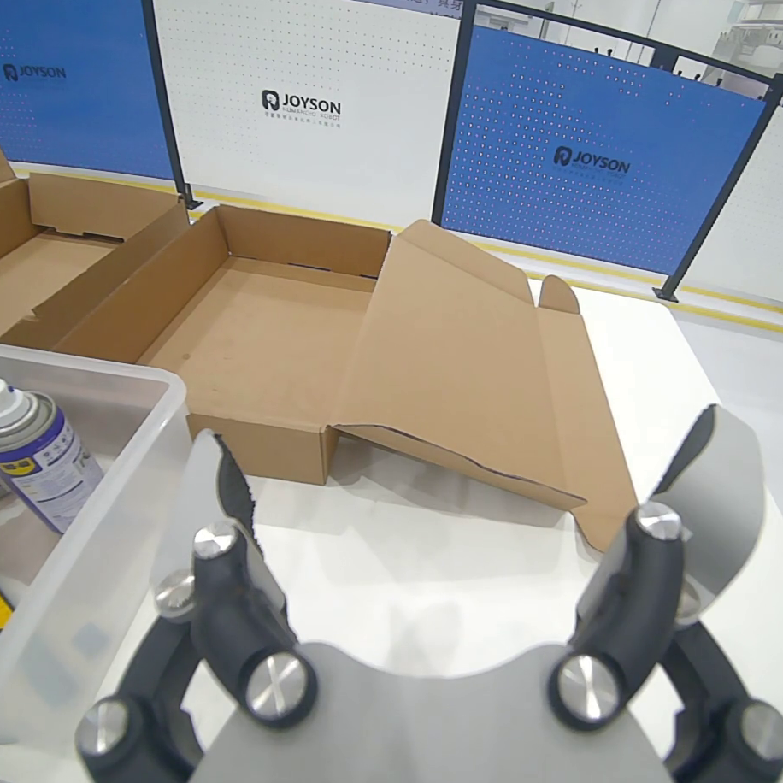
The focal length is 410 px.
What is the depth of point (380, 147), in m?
2.102
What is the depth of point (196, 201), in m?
2.302
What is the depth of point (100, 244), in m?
0.487
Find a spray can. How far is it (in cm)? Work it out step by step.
Position in the image: (21, 433)
Edge pixels: (2, 476), (63, 415)
Apparent span = sqrt((63 - 2)^2 + (476 - 415)^2) = 86 px
Actual span ≈ 4.5 cm
Depth = focal length * actual span / apparent span = 410 * 4.5 / 86 = 21.5 cm
